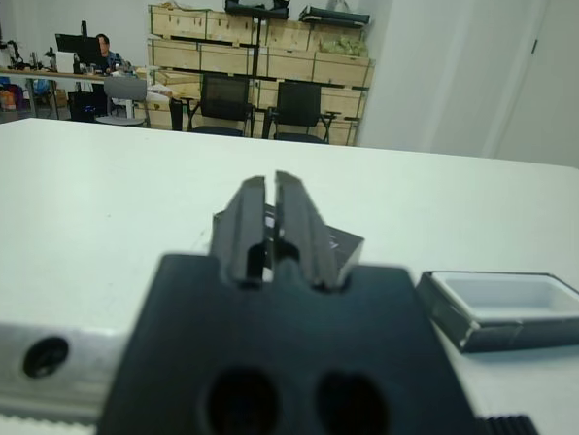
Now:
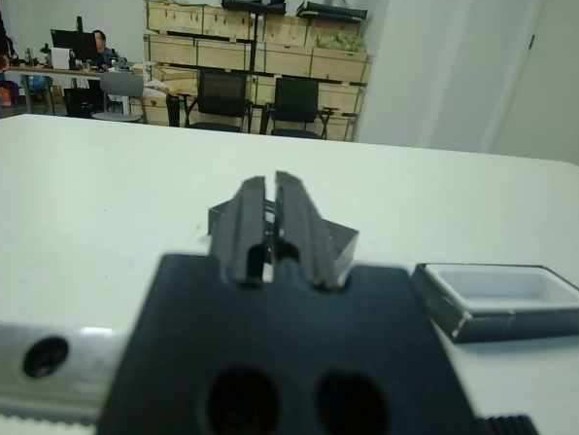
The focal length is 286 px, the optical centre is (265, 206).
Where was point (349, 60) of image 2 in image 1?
[351, 65]
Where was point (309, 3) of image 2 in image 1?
[312, 8]
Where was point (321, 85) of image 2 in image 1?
[323, 89]
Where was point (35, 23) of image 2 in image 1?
[39, 27]
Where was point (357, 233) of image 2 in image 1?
[362, 240]
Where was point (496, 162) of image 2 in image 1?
[500, 166]
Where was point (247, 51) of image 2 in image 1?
[250, 55]
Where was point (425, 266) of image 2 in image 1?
[431, 274]
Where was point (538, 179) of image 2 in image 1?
[542, 184]
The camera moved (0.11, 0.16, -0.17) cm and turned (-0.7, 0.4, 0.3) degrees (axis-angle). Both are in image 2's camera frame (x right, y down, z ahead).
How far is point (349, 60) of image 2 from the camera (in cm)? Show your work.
Match in image 1: (351, 65)
Lens distortion: small
Corrected for the turn = (351, 65) rotated by (0.7, -0.4, -0.3) degrees = (349, 60)
Shift in x = 349 − 349 = 0 px, too small to triangulate
Depth by eye ≈ 245.1 cm
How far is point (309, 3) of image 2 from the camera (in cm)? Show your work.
Match in image 1: (312, 8)
Lens distortion: small
Corrected for the turn = (312, 8) rotated by (0.7, -0.4, -0.3) degrees = (309, 3)
Shift in x = 309 − 309 = 0 px, too small to triangulate
Depth by eye ≈ 233.7 cm
